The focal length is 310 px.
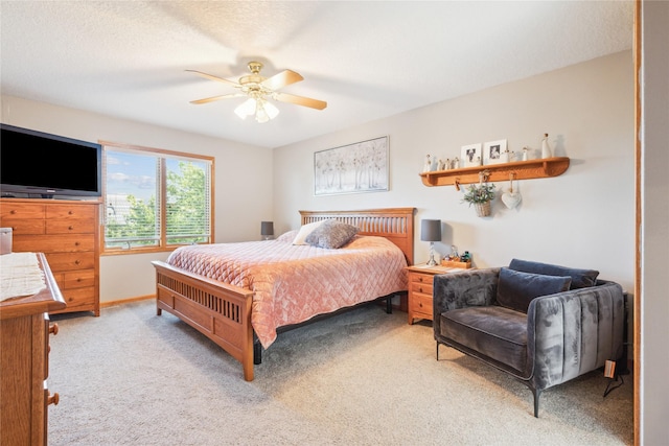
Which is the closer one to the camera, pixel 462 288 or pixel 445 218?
pixel 462 288

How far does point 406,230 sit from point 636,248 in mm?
2481

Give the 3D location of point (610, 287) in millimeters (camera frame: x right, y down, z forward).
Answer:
(1892, 444, 2129)

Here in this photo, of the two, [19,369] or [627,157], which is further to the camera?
[627,157]

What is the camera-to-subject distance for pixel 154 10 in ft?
6.61

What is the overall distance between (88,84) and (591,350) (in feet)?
15.7

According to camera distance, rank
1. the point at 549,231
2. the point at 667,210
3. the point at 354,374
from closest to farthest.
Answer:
the point at 667,210 → the point at 354,374 → the point at 549,231

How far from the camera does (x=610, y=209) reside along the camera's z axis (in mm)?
2537

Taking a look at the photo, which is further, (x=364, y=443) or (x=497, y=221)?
(x=497, y=221)

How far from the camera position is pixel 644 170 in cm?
143

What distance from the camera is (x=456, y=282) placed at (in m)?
2.57

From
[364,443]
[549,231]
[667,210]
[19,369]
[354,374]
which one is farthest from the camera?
[549,231]

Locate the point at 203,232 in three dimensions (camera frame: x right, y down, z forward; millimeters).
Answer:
(-2165, 155, 5133)

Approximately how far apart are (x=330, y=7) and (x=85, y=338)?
11.8 feet

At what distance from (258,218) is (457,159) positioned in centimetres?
369

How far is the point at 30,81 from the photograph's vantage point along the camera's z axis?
3.05 metres

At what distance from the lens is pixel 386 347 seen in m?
2.85

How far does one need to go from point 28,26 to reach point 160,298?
8.80ft

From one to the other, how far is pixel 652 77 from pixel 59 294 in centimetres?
245

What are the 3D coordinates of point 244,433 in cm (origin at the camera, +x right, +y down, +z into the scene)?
(-50, 116, 171)

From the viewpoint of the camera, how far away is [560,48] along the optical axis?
2447mm

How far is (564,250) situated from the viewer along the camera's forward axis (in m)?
2.78

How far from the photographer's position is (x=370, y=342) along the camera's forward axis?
297cm
